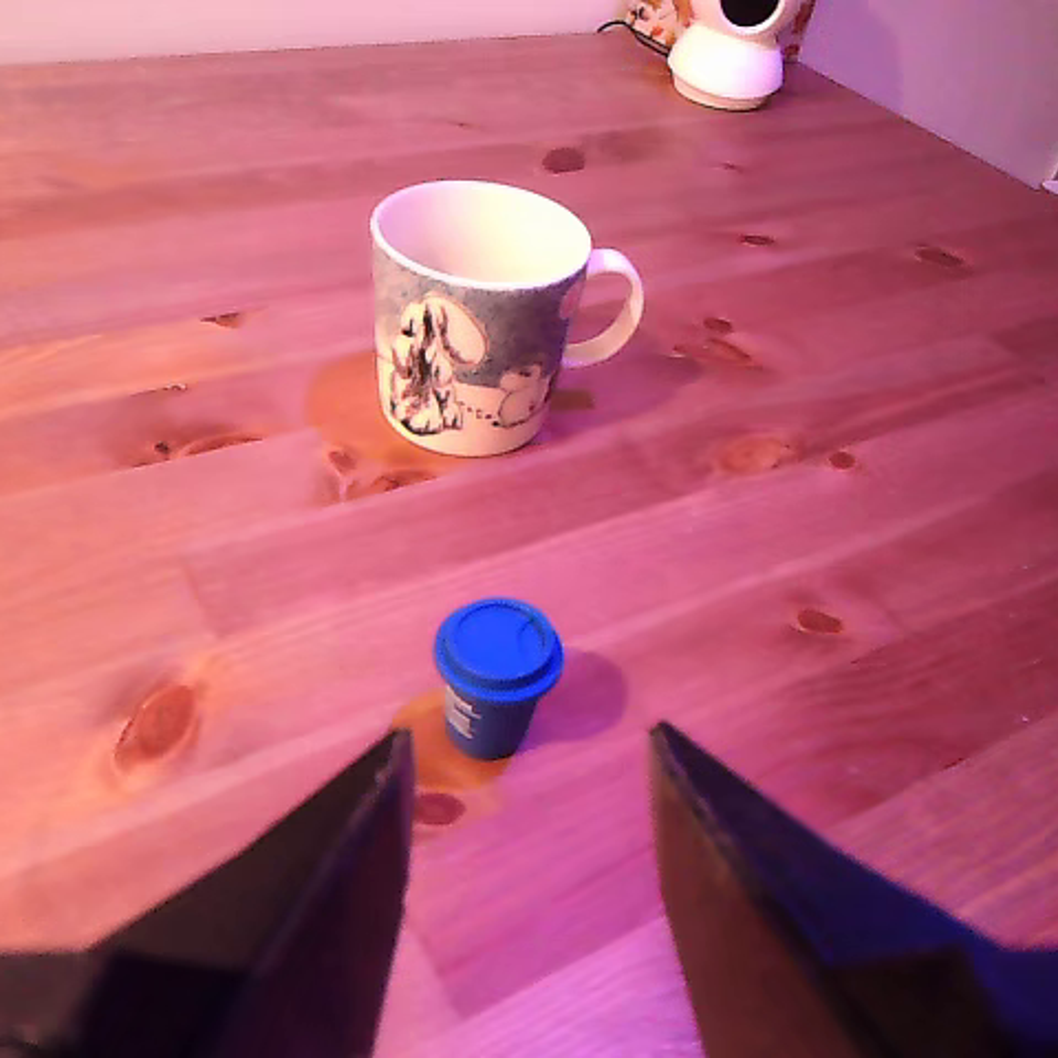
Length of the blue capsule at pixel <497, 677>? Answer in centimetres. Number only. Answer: 4.9
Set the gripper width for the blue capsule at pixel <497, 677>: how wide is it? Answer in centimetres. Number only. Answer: 3.2
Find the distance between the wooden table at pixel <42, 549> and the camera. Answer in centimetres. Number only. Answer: 34.1
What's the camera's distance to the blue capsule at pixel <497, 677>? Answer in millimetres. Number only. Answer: 268
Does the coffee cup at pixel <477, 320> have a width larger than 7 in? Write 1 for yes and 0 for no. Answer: 0
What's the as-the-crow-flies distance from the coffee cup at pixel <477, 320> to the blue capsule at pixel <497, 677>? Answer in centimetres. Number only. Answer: 14.4
